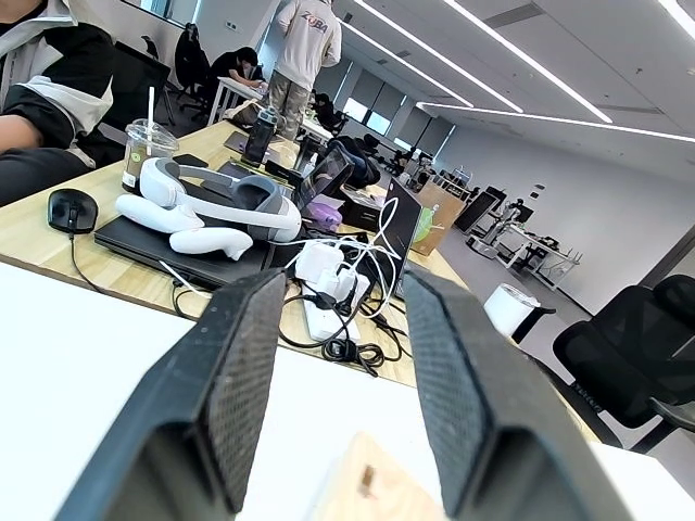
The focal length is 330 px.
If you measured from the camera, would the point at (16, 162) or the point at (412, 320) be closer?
The point at (412, 320)
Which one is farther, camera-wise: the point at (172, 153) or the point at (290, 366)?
The point at (172, 153)
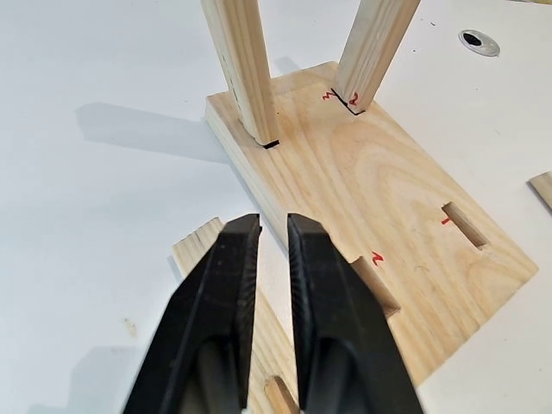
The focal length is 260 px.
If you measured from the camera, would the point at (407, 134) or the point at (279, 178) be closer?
The point at (279, 178)
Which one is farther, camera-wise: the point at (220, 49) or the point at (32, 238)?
The point at (32, 238)
